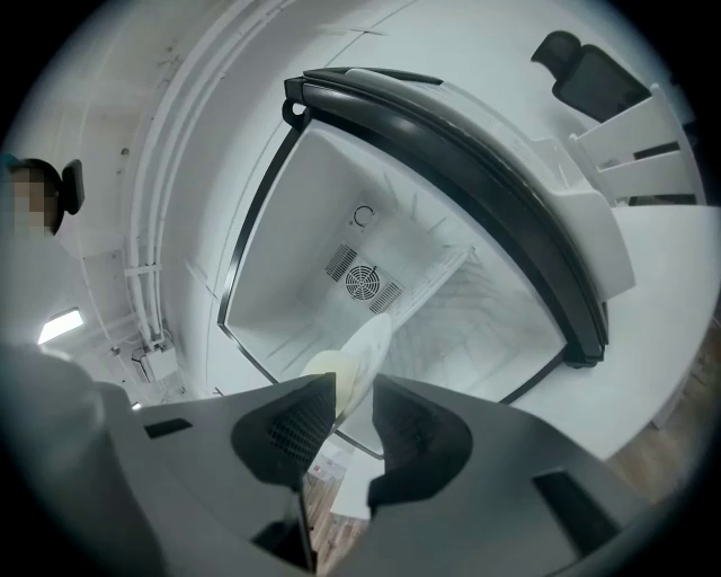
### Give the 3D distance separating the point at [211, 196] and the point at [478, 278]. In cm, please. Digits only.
187.7

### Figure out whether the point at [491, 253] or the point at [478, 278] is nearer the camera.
point at [491, 253]

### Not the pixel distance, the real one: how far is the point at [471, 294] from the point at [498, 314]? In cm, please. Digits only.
7.7

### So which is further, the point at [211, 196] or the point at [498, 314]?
point at [211, 196]

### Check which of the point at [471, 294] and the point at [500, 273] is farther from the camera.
point at [471, 294]

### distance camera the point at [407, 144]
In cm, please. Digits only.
10.8

